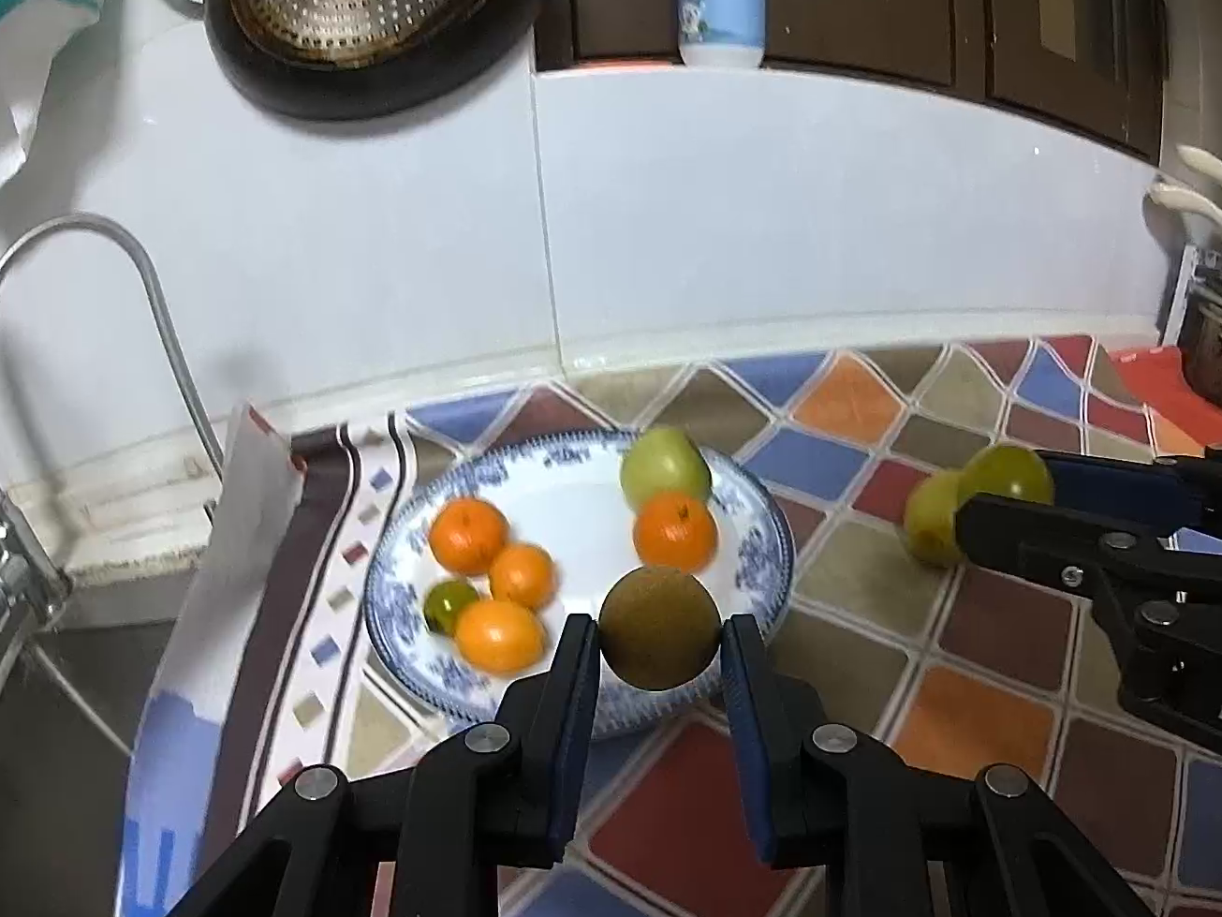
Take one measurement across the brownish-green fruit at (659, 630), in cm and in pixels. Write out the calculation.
Physical span: about 2.6 cm
Endpoints: (630, 572), (685, 681)
Span in the image = sqrt((685 - 630)^2 + (681 - 572)^2) = 122 px
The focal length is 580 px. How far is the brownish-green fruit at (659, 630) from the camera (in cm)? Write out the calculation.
Distance = focal length * physical span / span in the image = 580 * 2.6 / 122 = 12.4 cm
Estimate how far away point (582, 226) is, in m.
0.342
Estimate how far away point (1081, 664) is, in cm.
21.5
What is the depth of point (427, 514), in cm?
31.7
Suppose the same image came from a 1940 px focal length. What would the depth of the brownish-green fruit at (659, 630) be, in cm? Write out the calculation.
Distance = focal length * physical span / span in the image = 1940 * 2.6 / 122 = 41.3 cm
